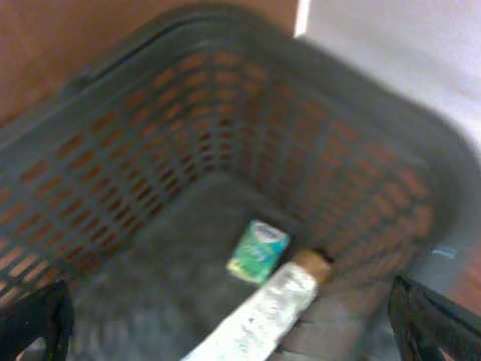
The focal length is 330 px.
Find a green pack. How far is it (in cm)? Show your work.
Position in the image: (263, 246)
Edge pixels: (244, 279), (272, 227)
Size in the image = sqrt((272 - 244)**2 + (279 - 227)**2) = 59 px
Physical size ~ 7.6 cm
Depth = focal length * physical size / size in the image = 330 * 7.6 / 59 = 42.5 cm
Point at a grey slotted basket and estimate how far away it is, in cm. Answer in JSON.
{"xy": [217, 130], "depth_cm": 41.5}
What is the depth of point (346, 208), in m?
0.345
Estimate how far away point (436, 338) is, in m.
0.070
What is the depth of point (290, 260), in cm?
41.9
